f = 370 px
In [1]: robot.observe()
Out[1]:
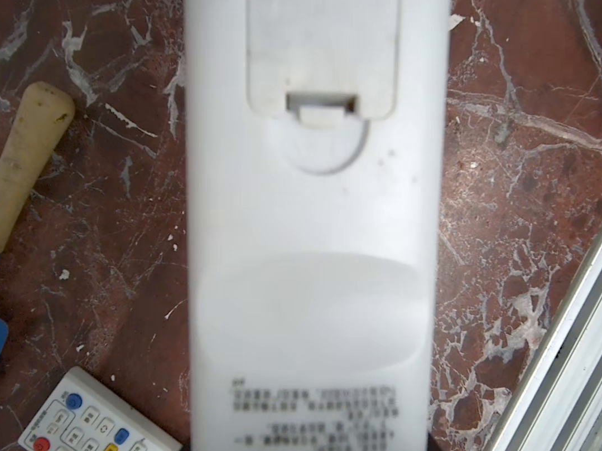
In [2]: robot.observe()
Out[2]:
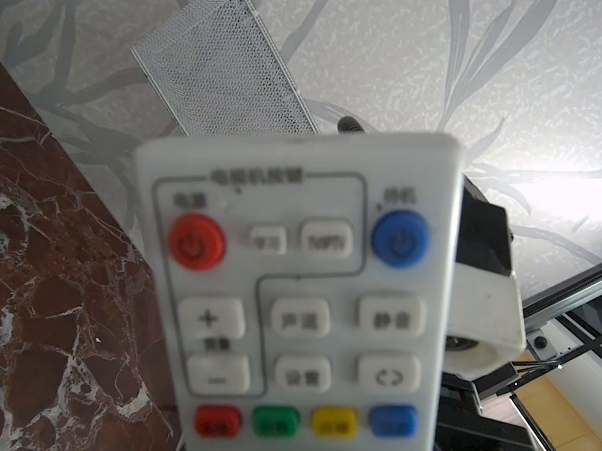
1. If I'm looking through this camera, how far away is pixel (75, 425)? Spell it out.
Forty-one centimetres.
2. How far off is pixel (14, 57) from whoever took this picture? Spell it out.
Sixty-seven centimetres.
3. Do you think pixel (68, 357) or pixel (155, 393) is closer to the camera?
Pixel (68, 357).
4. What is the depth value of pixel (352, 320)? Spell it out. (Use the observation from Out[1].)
Seven centimetres.
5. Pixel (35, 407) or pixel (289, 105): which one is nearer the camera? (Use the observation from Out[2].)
Pixel (35, 407).
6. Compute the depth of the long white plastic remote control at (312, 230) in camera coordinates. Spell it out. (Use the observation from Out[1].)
Seven centimetres.
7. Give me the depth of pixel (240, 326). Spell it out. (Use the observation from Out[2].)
Six centimetres.
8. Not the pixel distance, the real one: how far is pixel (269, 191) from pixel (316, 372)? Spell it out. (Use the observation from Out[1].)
Three centimetres.
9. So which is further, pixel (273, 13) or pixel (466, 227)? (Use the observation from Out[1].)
Pixel (466, 227).
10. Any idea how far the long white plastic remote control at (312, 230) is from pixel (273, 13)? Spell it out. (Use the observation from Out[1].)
Three centimetres.
